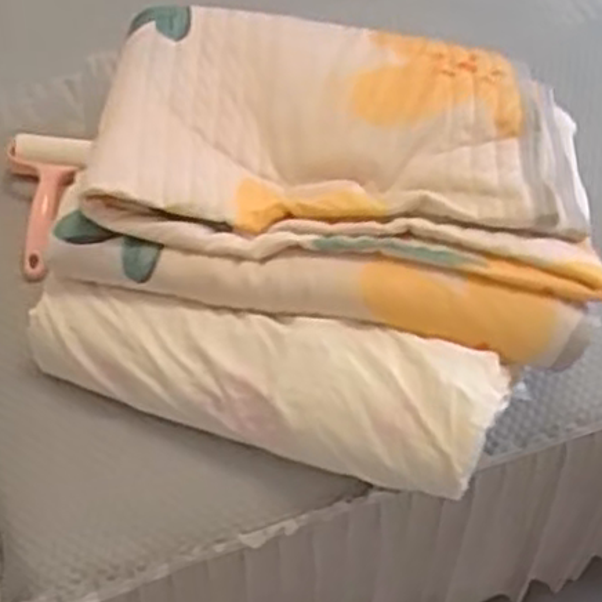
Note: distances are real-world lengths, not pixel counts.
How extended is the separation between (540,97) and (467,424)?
1.278 ft

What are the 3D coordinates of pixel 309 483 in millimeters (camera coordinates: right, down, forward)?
(8, 166, 827)

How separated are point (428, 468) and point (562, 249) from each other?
22.1 centimetres

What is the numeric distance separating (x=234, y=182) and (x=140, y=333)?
0.16m

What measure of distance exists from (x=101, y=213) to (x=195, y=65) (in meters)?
0.19

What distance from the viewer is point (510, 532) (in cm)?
99.6

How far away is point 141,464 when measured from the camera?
32.15 inches

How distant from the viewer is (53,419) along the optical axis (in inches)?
33.61

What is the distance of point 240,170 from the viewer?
0.87 m

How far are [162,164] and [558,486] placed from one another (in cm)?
51.9

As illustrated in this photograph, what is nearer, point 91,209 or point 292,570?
point 91,209

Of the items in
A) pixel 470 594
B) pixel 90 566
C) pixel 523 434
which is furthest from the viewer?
pixel 470 594

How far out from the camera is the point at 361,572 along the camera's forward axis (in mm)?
952

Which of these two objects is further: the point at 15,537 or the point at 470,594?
the point at 470,594

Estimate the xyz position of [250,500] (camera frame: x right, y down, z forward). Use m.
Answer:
(-0.045, 0.178, 0.815)

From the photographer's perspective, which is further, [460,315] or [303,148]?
[303,148]

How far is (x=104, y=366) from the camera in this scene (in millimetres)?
818

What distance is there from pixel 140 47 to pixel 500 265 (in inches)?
15.78

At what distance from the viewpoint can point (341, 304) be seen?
80.8 cm

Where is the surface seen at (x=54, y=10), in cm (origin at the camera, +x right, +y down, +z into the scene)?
(-39.2, -45.7, 153.0)

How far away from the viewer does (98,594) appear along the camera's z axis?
0.78 meters

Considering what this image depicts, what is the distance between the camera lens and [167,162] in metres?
0.82

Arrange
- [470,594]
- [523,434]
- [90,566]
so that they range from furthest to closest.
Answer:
[470,594] > [523,434] > [90,566]
